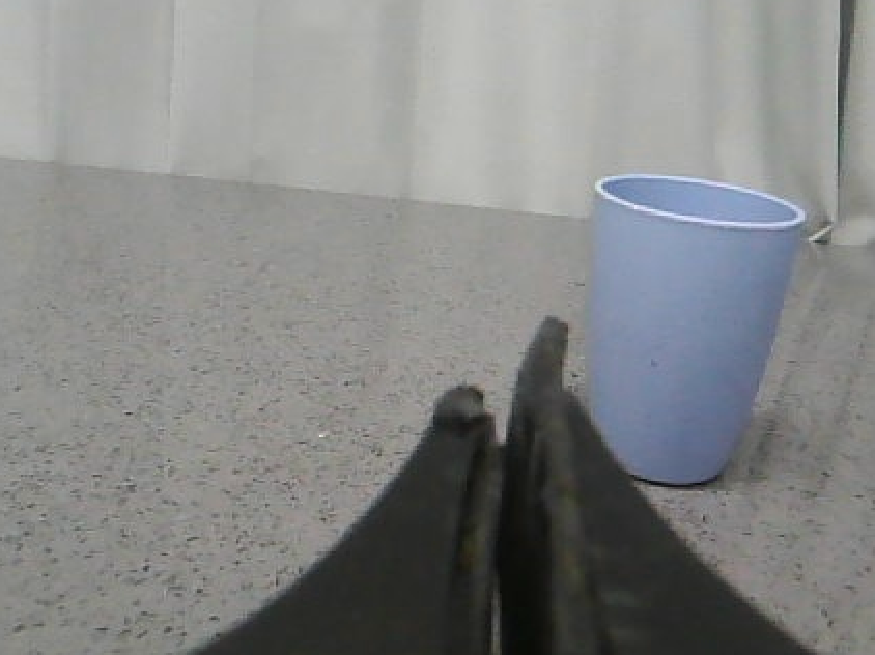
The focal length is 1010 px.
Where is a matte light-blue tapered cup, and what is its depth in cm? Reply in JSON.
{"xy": [691, 253], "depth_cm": 34.9}
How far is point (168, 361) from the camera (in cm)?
44.4
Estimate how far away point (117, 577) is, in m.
0.29
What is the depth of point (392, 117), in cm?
78.2
